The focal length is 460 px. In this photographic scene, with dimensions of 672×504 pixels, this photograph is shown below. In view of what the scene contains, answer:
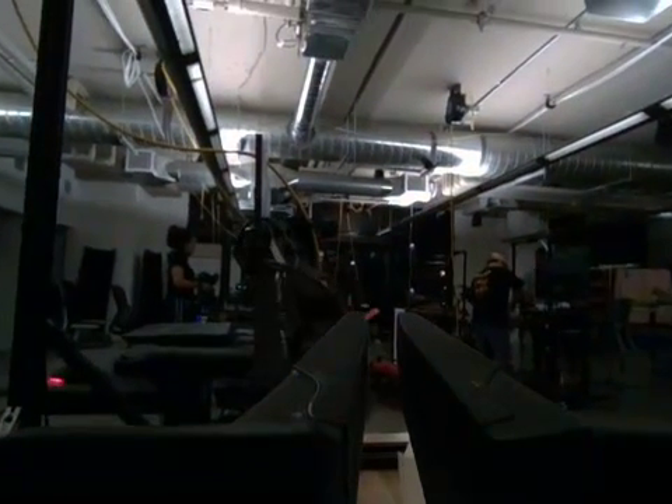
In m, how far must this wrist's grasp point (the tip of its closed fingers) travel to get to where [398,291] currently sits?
5.442

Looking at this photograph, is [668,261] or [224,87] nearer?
[224,87]

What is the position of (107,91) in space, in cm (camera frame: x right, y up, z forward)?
(-217.5, 152.1, 432.6)

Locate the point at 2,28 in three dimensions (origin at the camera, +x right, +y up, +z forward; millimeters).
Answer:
(-2517, 1682, 3431)

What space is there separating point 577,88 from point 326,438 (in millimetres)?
4529

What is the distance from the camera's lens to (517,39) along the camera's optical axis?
332.4 cm

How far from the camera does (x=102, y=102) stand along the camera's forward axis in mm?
4404

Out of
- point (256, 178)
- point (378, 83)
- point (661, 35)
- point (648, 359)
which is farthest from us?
point (648, 359)

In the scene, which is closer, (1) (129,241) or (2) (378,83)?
(2) (378,83)

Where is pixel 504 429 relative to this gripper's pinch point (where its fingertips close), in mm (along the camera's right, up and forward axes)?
(10, -3, -52)

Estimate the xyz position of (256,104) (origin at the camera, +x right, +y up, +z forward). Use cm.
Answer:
(-74.9, 140.0, 433.0)

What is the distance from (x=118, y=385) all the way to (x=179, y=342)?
160 millimetres

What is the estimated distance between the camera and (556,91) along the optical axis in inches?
156.32

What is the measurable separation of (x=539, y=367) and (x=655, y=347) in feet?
4.161

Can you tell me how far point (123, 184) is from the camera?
5.352m

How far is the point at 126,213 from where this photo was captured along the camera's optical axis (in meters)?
5.289

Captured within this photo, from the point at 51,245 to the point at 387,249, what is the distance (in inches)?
198.74

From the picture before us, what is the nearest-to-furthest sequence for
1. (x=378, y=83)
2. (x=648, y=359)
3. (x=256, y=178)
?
(x=256, y=178) → (x=378, y=83) → (x=648, y=359)

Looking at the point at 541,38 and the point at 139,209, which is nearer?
the point at 541,38

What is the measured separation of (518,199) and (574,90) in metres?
1.887

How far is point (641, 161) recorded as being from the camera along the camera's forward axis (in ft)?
15.177

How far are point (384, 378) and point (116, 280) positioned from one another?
317.0 centimetres

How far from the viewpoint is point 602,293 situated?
4927mm

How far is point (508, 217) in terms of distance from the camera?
5.590 meters

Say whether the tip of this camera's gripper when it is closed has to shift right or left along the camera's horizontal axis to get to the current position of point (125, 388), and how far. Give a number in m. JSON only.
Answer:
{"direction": "left", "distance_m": 0.480}

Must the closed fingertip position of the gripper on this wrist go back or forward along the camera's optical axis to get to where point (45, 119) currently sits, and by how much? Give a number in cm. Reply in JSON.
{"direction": "forward", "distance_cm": 59.7}

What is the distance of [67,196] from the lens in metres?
5.224
